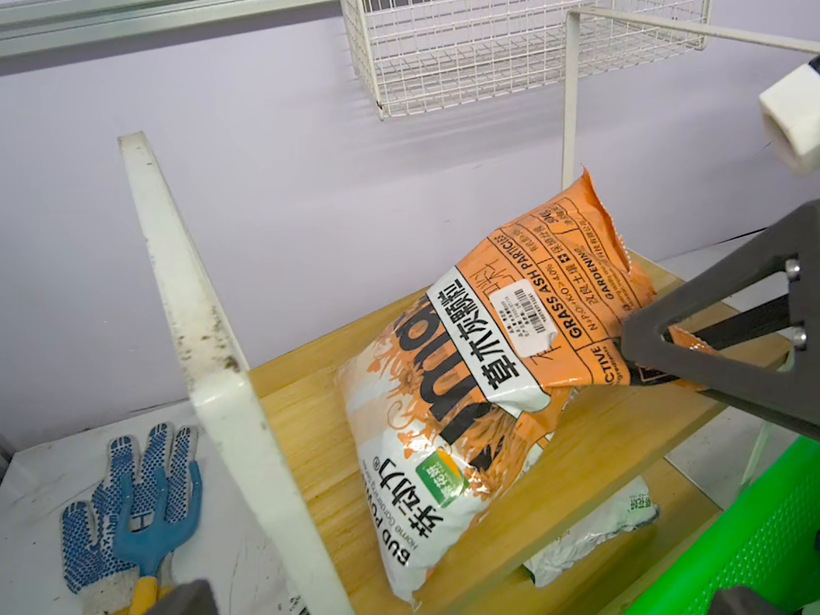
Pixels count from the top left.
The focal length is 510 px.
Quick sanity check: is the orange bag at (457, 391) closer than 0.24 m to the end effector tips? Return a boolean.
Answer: true
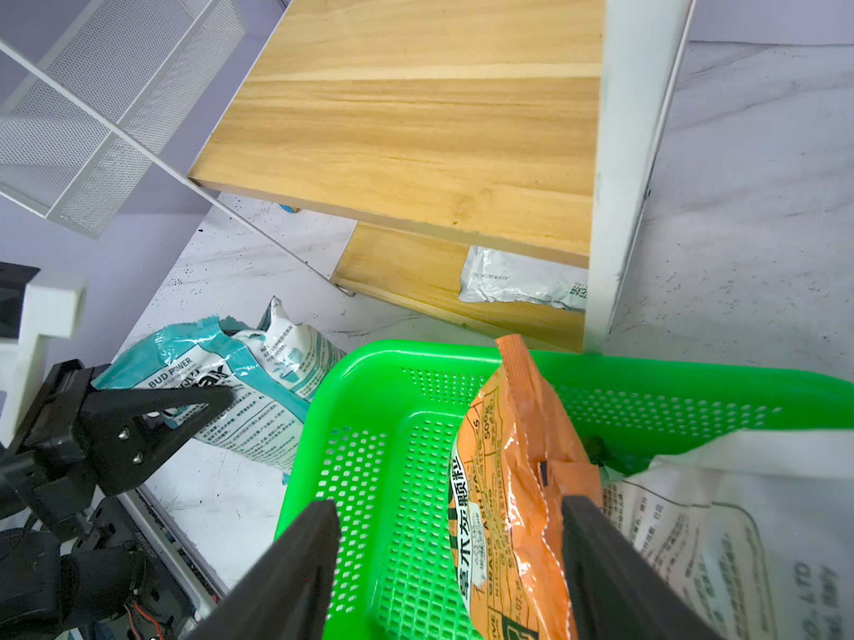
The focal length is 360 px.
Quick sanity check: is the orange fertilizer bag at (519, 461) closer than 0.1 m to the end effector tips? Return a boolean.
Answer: true
